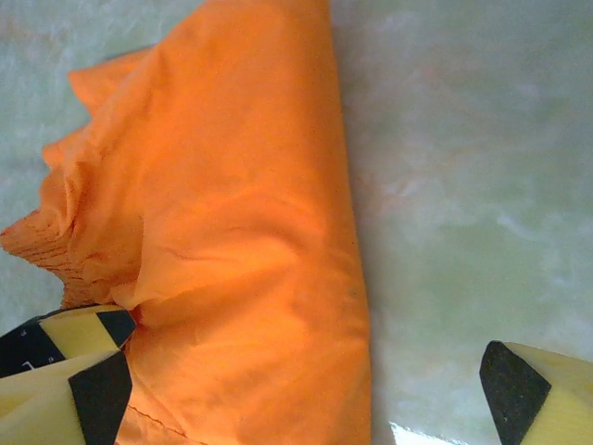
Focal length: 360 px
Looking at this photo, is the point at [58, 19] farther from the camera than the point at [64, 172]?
Yes.
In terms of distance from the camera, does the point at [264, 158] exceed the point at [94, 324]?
No.
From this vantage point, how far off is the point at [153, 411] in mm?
212 mm.
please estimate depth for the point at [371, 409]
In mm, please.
200 mm.
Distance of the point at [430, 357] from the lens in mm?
187 mm.
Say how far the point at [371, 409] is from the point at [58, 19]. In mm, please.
430 mm.
